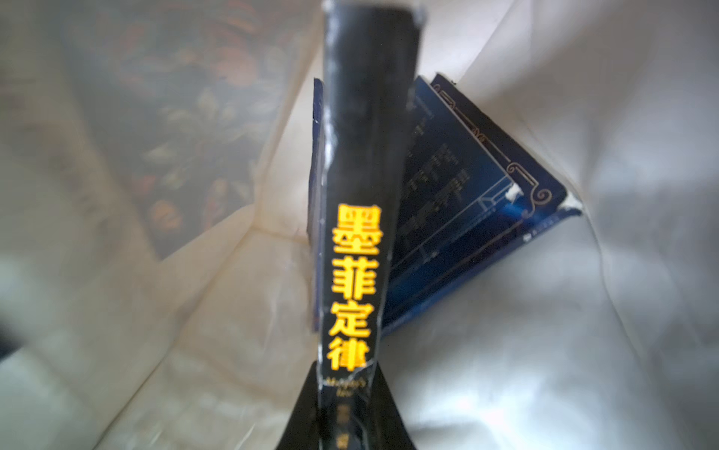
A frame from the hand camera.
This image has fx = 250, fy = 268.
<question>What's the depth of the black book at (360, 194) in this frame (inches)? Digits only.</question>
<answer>1.9</answer>
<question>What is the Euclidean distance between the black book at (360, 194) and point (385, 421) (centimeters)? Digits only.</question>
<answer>5.2</answer>
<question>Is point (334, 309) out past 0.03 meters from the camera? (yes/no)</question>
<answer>yes</answer>
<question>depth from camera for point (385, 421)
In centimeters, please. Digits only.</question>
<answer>6.1</answer>
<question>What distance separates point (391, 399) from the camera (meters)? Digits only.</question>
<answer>0.065</answer>
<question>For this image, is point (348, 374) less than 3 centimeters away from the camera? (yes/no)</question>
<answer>no</answer>
